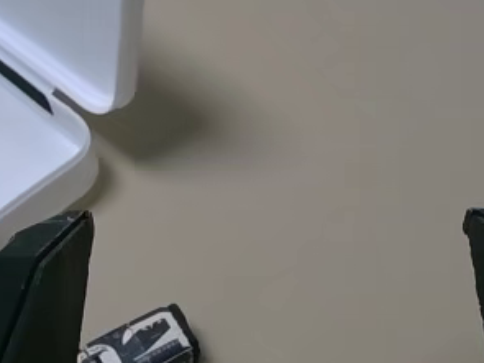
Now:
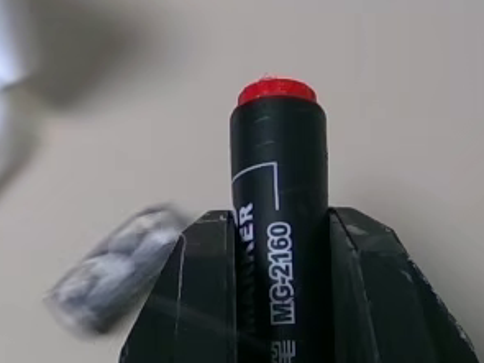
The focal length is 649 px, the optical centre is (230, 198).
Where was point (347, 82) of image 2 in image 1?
[420, 191]
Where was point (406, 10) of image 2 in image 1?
[478, 141]
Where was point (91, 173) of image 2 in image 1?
[162, 224]
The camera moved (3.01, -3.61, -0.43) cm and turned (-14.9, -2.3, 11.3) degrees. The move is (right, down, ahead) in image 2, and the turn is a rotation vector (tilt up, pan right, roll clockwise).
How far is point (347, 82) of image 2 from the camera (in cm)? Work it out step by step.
Same point in image 1: (420, 191)
Lens distortion: small
With the camera's turn undone = (420, 191) rotated by (14.9, 2.3, -11.3) degrees = (435, -25)
Shift in y = -25 - 82 = -107 px
Pixels from centre = -25 - 198 = -223 px
Depth = (focal length * move down - pixels from centre * move ahead) / shift = (649 * (-3.61) - (-223) * (-0.43)) / (-107) = (-2342.89 - 95.89) / (-107) = -2438.78 / (-107) = 22.8 cm
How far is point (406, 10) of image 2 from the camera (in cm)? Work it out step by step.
Same point in image 1: (478, 141)
Lens distortion: small
With the camera's turn undone = (478, 141) rotated by (14.9, 2.3, -11.3) degrees = (492, -95)
Shift in y = -95 - 10 = -105 px
Pixels from centre = -95 - 198 = -293 px
Depth = (focal length * move down - pixels from centre * move ahead) / shift = (649 * (-3.61) - (-293) * (-0.43)) / (-105) = (-2342.89 - 125.99) / (-105) = -2468.88 / (-105) = 23.5 cm
